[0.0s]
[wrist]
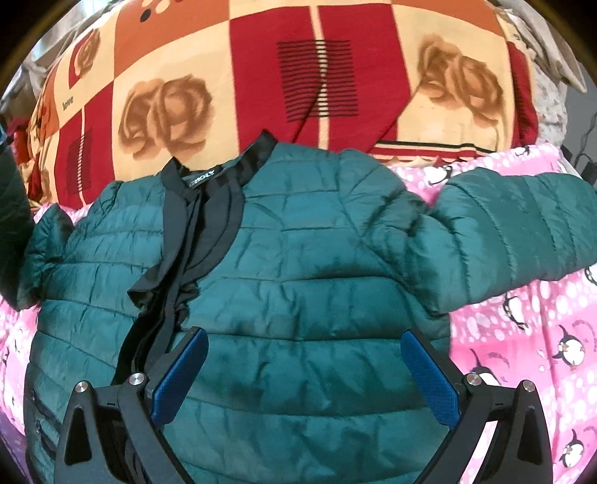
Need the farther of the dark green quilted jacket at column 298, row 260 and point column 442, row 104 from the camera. point column 442, row 104
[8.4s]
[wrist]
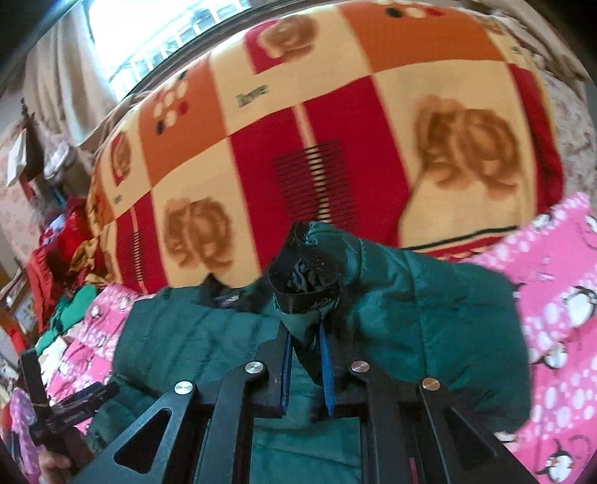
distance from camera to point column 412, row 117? 25.0 cm
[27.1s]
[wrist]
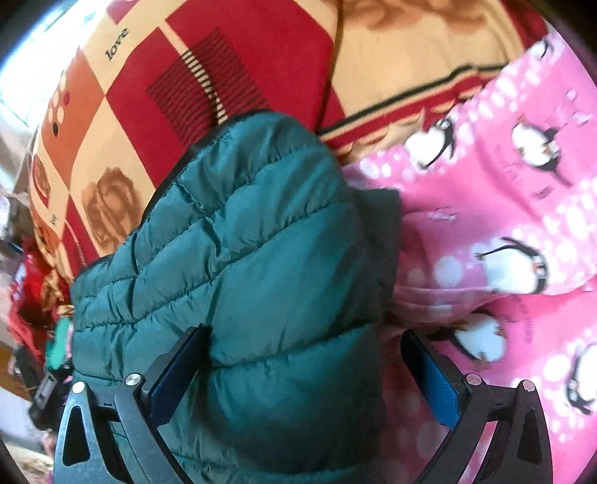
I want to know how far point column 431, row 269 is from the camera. 12.3 cm
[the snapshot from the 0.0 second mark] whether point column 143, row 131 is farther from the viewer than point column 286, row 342 yep
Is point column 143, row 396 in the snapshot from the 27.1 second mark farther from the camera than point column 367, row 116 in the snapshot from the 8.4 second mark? nope
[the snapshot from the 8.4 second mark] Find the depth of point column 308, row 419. 18.5 cm
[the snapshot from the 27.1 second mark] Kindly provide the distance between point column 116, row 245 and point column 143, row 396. 36.7 cm
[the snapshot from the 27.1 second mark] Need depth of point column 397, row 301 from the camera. 12.8 cm
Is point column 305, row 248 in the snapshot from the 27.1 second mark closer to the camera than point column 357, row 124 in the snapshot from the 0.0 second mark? yep
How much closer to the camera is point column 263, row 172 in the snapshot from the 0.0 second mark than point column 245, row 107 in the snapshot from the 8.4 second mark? 6.1 cm
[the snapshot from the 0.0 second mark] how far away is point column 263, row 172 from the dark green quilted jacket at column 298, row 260 12.9 cm
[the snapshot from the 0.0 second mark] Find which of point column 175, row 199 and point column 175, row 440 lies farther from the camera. point column 175, row 199
